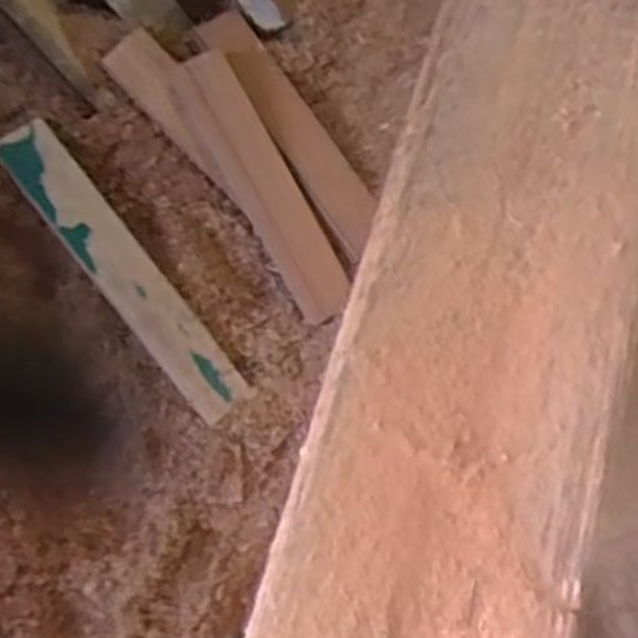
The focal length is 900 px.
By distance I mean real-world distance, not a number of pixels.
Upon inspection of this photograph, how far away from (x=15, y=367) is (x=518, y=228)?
733mm

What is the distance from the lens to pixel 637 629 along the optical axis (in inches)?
43.99

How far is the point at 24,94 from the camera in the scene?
1.173 metres

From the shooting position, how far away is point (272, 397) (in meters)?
1.176

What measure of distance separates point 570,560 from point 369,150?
32.24 inches

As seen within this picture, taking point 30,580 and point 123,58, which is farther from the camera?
point 123,58

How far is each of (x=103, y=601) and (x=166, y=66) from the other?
2.235 ft

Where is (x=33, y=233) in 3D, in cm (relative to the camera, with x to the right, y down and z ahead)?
(-37.6, -11.1, 121.8)

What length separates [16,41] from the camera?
113.5cm

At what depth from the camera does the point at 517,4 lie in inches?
28.71

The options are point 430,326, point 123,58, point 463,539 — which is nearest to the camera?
point 463,539

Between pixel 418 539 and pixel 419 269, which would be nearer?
pixel 418 539

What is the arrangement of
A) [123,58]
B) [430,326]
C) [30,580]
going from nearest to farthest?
[430,326]
[30,580]
[123,58]

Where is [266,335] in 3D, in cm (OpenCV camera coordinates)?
(-7.0, 2.2, 122.0)

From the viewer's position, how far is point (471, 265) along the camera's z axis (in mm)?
635

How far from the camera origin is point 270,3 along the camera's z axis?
125.8cm

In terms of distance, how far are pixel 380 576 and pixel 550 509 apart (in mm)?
114

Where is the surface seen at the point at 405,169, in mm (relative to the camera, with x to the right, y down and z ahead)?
(64, -111, 676)

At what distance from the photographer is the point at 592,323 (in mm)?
606

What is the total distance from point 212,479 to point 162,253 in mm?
303

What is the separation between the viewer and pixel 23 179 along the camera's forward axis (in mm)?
1176

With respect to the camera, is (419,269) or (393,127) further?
(393,127)

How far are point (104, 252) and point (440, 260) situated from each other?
62.5 cm
